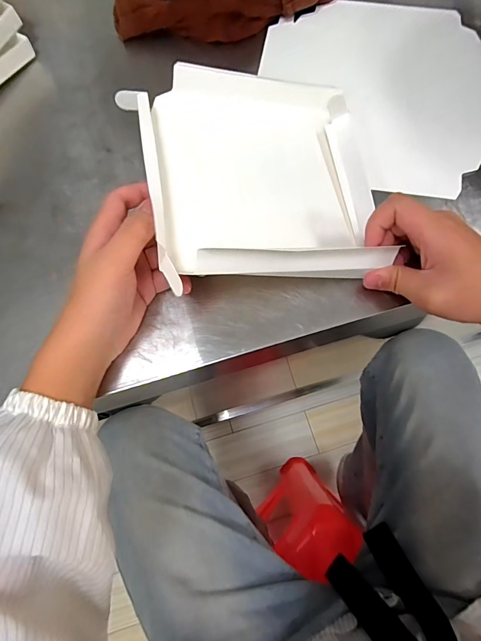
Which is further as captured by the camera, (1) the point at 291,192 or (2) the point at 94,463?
(1) the point at 291,192

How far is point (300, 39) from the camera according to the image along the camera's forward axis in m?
0.435

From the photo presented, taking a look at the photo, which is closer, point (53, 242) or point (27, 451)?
point (27, 451)

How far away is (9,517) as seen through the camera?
0.226 meters

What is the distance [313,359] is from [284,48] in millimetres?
841

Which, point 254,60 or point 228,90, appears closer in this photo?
point 228,90

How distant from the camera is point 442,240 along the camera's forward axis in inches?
10.66

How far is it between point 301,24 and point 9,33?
0.340 meters

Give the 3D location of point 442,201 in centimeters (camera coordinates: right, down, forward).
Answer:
(19.3, -11.3, 35.7)

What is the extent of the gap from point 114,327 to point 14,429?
9.3cm

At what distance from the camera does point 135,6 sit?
44.1 cm

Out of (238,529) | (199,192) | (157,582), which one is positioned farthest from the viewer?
(238,529)

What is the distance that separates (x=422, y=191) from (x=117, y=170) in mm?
307

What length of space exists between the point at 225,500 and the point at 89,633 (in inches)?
8.30

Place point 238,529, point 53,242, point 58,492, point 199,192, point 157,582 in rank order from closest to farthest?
point 58,492 → point 199,192 → point 53,242 → point 157,582 → point 238,529

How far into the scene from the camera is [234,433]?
1.102 metres

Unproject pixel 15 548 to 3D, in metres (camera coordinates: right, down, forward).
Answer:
(-0.135, 0.136, 0.224)

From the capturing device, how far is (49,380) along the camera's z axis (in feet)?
0.876

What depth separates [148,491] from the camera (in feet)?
1.448

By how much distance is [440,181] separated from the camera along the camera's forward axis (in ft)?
1.200

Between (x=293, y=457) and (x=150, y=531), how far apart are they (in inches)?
28.07

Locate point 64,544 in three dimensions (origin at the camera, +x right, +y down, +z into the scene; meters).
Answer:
(-0.112, 0.142, 0.237)

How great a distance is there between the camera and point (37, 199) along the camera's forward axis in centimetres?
38.6
